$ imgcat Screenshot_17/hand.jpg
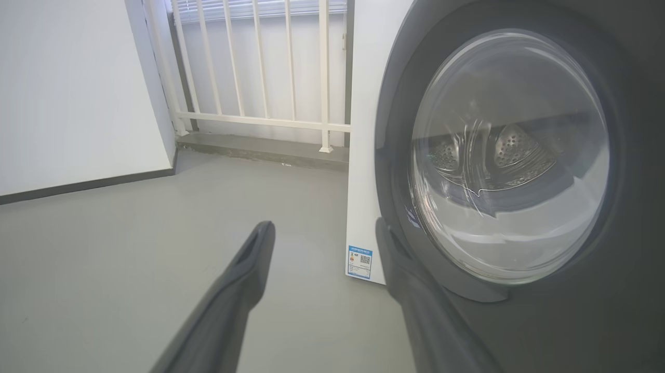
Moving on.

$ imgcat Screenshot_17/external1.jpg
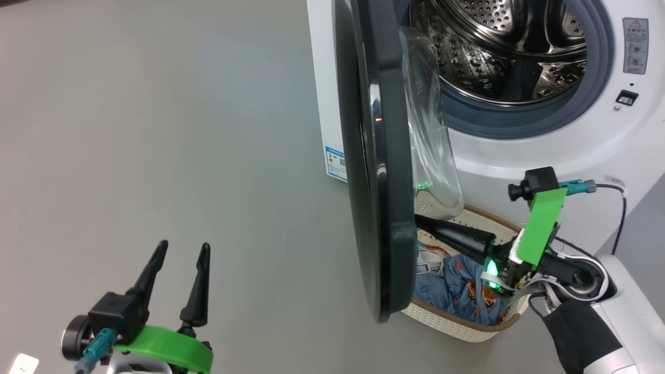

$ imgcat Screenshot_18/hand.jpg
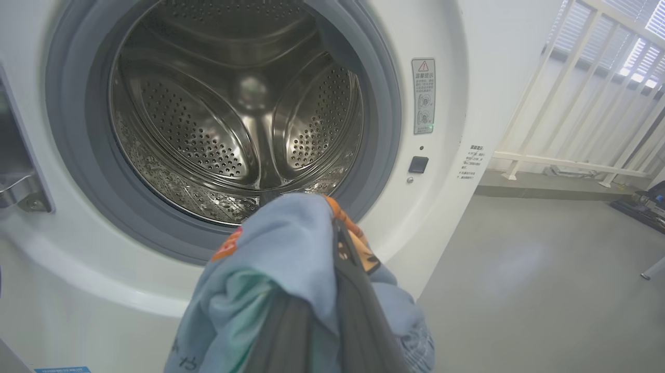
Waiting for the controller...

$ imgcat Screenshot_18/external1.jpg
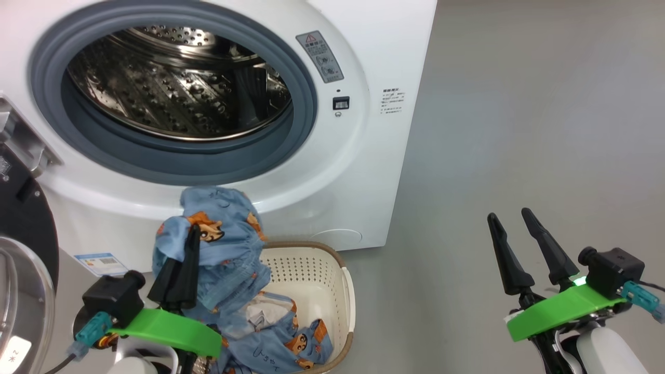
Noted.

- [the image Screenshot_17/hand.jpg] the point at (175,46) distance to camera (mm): 1472
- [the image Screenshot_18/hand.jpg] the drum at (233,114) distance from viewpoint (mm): 531
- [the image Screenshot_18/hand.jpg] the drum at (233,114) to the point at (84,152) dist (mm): 341
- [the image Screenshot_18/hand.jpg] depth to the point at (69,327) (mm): 277
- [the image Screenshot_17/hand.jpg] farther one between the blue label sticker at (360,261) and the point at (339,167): point at (339,167)
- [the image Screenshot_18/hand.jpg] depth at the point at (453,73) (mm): 257
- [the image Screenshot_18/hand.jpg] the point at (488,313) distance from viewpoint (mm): 684
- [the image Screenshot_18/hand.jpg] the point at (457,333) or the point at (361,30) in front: point at (361,30)
